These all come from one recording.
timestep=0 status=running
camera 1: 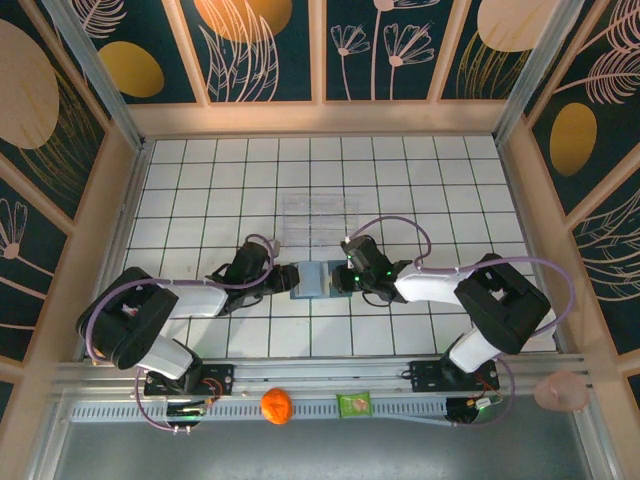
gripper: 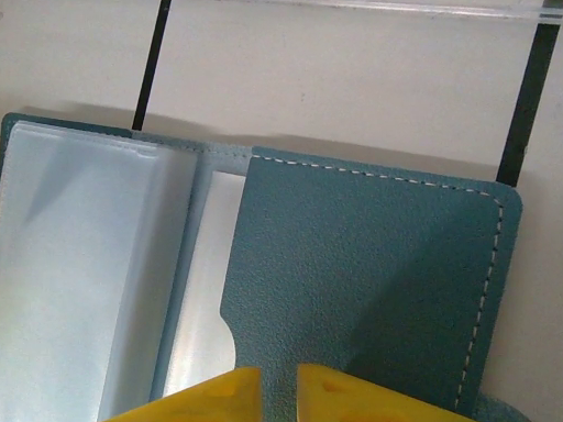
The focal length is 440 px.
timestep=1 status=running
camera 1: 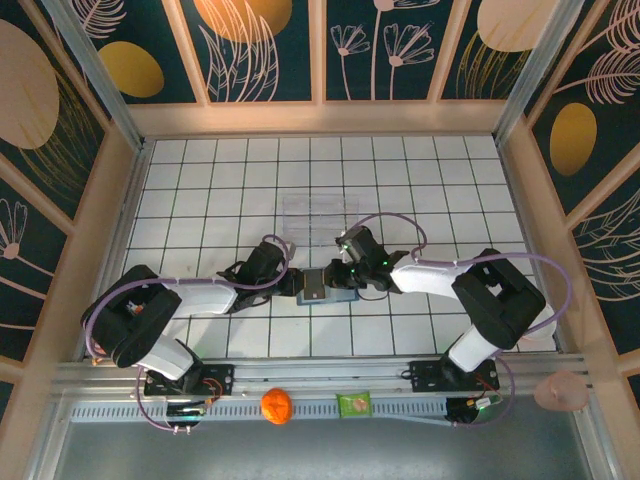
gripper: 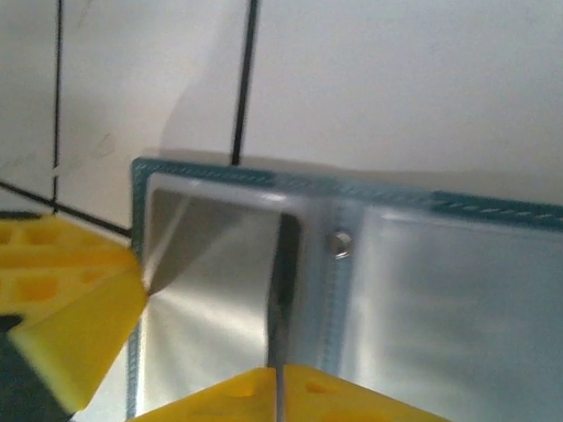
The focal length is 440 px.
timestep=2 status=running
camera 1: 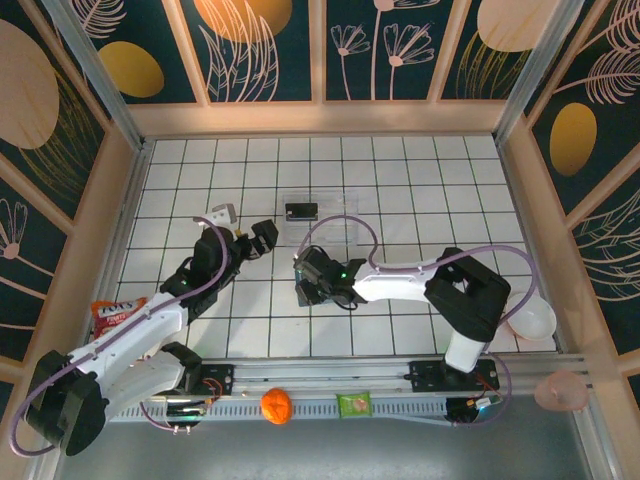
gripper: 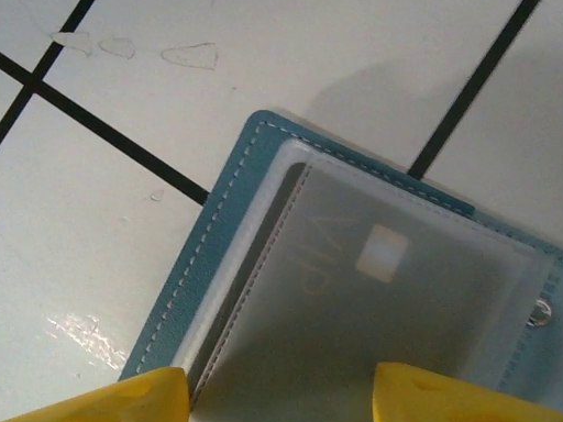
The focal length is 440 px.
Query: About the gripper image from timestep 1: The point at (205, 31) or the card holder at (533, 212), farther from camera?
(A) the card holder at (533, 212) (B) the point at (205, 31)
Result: B
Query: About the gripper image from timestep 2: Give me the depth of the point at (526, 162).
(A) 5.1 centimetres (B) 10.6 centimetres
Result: B
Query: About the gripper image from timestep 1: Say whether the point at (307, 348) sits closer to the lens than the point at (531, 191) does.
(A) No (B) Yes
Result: A
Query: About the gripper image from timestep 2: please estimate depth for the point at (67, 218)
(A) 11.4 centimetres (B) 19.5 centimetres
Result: A
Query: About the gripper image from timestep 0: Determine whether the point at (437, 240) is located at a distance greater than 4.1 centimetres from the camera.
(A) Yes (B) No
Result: A
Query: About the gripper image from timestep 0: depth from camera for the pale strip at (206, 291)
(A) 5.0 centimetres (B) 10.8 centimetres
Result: B
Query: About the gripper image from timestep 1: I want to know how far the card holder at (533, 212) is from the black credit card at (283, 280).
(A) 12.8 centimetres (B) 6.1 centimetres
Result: B
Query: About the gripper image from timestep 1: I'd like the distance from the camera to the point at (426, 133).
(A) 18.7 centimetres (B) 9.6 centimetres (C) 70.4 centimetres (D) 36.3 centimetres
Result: B
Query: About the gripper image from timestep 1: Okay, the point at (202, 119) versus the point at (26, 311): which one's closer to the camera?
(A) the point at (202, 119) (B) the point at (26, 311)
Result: B
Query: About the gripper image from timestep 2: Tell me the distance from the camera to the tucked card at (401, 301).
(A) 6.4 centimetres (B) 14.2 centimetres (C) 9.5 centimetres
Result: C
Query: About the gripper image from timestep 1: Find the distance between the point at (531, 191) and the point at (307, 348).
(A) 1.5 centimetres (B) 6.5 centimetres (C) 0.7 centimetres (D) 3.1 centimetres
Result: B
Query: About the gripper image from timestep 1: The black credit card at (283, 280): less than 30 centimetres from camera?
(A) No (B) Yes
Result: B
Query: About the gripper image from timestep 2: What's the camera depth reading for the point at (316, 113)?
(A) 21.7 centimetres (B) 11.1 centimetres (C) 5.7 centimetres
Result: B
